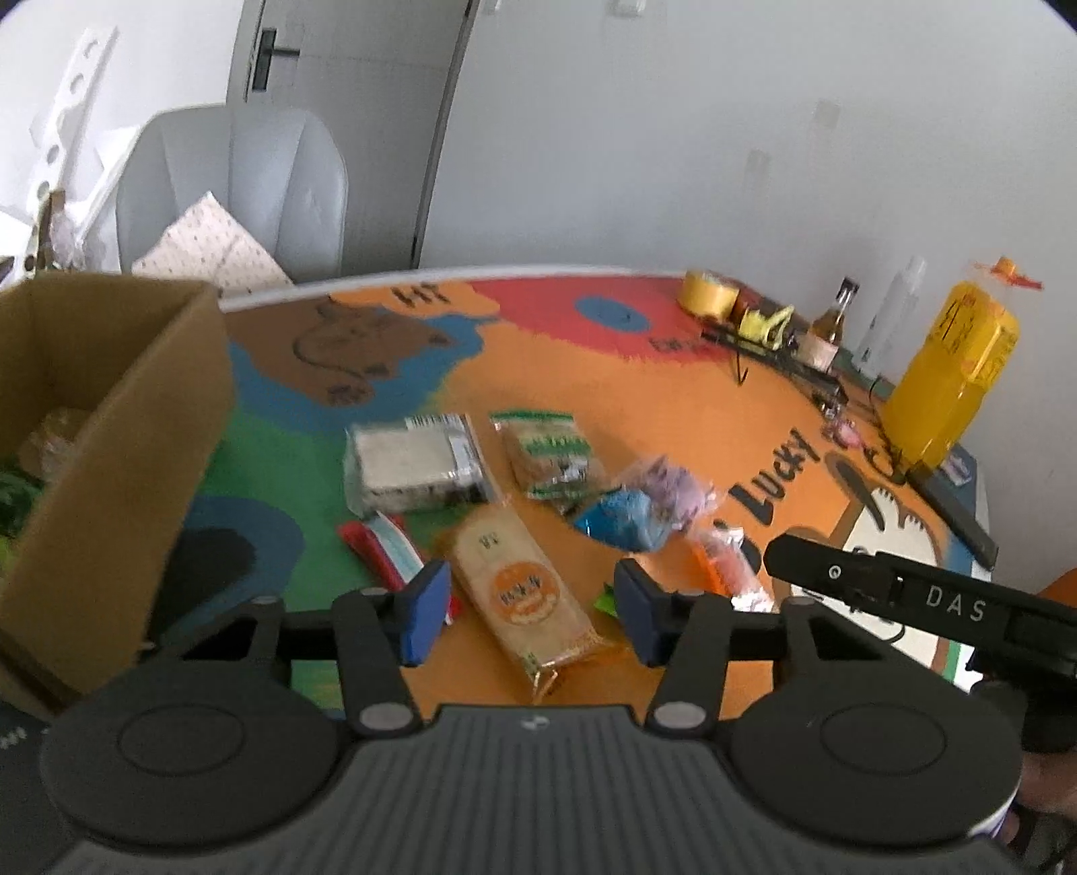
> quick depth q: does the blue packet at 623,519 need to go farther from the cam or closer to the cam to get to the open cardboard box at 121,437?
closer
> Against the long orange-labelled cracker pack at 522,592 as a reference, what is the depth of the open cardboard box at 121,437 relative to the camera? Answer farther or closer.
closer
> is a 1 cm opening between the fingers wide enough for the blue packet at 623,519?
no
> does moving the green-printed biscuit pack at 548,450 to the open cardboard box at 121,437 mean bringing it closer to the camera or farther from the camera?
closer
